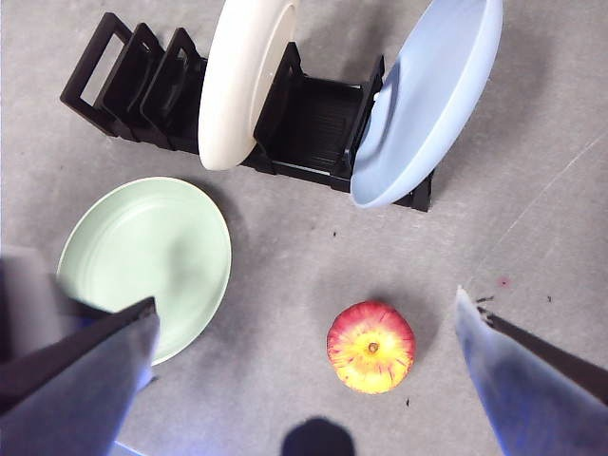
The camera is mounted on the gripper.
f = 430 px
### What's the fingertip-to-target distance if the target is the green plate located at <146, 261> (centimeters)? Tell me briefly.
approx 37.6 centimetres

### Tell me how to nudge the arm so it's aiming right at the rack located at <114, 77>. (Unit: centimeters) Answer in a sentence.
The move is 21.2 centimetres left and 5.5 centimetres up.

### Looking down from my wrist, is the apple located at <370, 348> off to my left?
no

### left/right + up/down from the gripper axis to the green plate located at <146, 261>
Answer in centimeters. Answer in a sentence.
The sideways and vertical offset from the gripper's axis to the green plate located at <146, 261> is 17.7 centimetres left and 13.1 centimetres down.

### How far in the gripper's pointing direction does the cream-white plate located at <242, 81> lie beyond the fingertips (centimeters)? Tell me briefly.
Close to 20.6 centimetres.

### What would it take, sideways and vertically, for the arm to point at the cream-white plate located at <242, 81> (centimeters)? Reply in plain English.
Needs 4.8 centimetres left and 5.9 centimetres up to point at the cream-white plate located at <242, 81>.

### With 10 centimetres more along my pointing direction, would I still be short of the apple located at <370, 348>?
yes

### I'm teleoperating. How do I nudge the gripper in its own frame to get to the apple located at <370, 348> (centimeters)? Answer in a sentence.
The TCP reaches the apple located at <370, 348> after a tool-frame translation of 4.6 centimetres right, 13.2 centimetres down and 15.6 centimetres forward.

